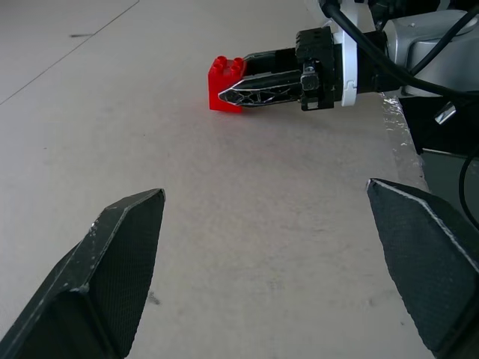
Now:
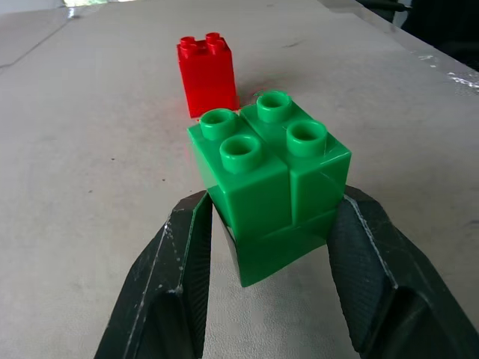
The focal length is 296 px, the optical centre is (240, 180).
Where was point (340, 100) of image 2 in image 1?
[302, 133]
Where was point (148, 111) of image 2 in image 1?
[175, 105]
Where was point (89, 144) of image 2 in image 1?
[132, 121]
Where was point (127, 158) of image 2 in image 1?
[151, 137]
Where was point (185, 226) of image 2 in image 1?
on the gripper
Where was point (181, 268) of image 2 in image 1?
on the gripper
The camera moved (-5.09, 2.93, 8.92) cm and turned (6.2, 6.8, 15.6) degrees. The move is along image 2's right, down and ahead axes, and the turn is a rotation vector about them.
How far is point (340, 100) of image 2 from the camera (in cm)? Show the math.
In image 1: (302, 133)
Lens distortion: small
Corrected for the turn = (302, 133) rotated by (-6.2, -6.8, -15.6) degrees = (256, 156)
Parallax in x = 256 − 340 = -84 px
Pixels from centre = 256 − 240 = 16 px
Depth = (focal length × move right − pixels from centre × move ahead) / parallax = (296 × (-5.09) − 16 × 8.92) / (-84) = (-1506.64 − 142.72) / (-84) = -1649.36 / (-84) = 19.6 cm
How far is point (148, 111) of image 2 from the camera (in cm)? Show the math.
In image 1: (175, 105)
Lens distortion: small
Corrected for the turn = (175, 105) rotated by (-6.2, -6.8, -15.6) degrees = (125, 161)
Parallax in y = 161 − 111 = 50 px
Pixels from centre = 161 − 180 = -19 px
Depth = (focal length × move down − pixels from centre × move ahead) / parallax = (296 × 2.93 − (-19) × 8.92) / 50 = (867.28 − (-169.48)) / 50 = 1036.76 / 50 = 20.7 cm
